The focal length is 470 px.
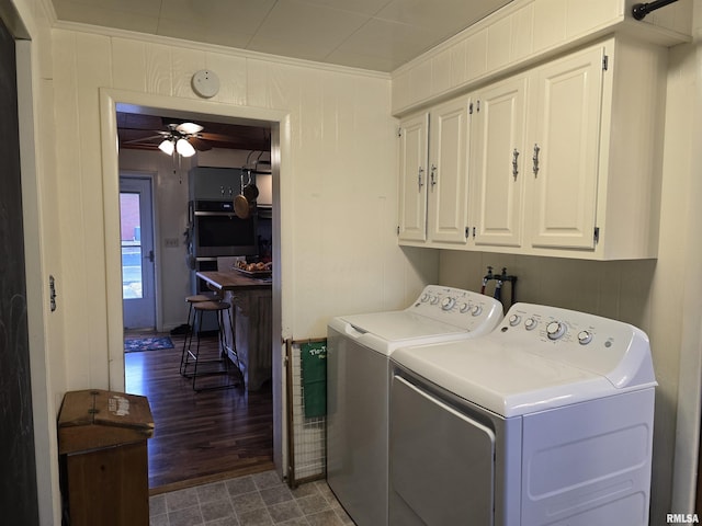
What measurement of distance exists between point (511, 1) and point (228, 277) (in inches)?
132

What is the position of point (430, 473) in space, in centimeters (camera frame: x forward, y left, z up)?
(158, -27, -70)

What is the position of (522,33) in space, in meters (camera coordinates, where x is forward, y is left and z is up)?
(1.78, -0.65, 0.87)

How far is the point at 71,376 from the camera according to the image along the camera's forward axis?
6.88ft

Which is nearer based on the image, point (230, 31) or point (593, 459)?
point (593, 459)

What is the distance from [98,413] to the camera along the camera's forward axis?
1.85 m

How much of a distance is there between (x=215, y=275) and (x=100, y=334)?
2.56 m

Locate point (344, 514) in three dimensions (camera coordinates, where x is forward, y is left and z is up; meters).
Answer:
(2.30, 0.03, -1.23)

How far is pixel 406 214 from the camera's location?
8.70 ft

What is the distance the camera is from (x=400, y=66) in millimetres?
2523

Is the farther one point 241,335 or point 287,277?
point 241,335

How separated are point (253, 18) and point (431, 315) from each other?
1.56 meters

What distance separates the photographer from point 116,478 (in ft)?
6.06

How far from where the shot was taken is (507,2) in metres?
1.79

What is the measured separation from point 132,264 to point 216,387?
9.13ft

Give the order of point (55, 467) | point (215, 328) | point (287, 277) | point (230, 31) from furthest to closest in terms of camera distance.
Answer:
point (215, 328) → point (287, 277) → point (230, 31) → point (55, 467)

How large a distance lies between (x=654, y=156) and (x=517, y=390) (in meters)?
1.00

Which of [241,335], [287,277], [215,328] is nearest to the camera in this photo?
[287,277]

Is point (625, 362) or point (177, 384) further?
point (177, 384)

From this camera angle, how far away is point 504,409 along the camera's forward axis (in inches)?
49.6

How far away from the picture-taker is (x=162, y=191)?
5922mm

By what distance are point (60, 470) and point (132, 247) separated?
466 cm

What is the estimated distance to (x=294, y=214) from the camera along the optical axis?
249cm
